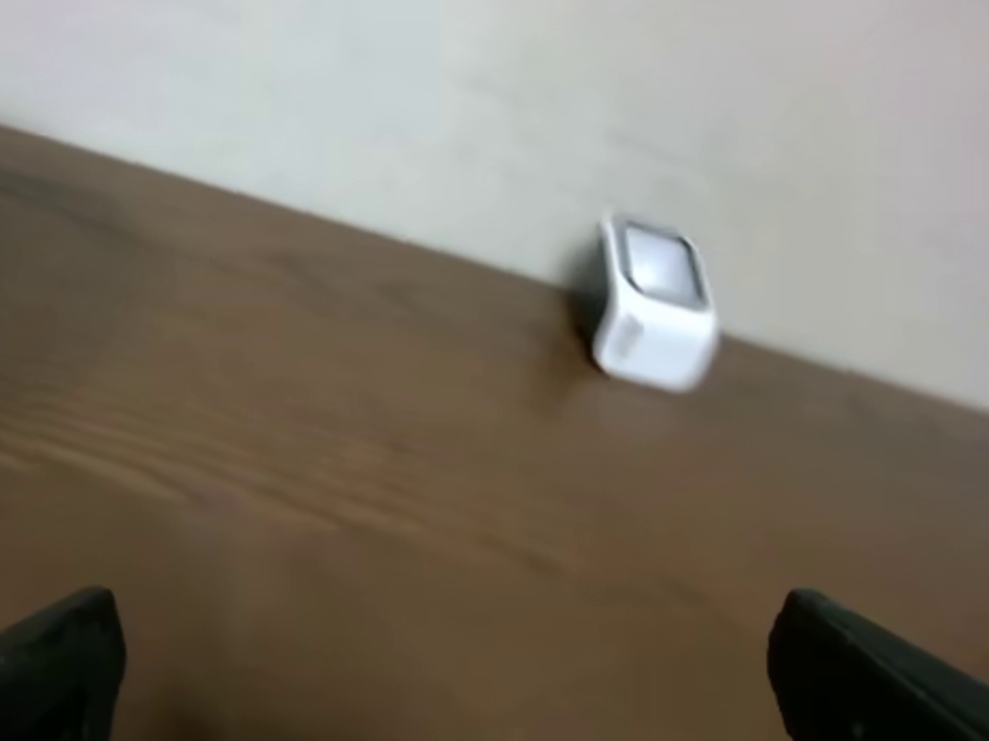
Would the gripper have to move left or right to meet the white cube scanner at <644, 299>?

Right

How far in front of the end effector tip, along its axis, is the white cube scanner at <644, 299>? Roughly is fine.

16 in

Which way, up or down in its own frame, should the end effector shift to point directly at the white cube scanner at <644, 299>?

Down

